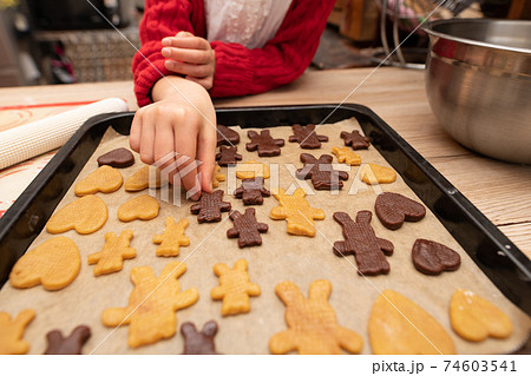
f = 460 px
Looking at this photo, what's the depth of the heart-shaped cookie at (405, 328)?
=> That's 30.8 cm.
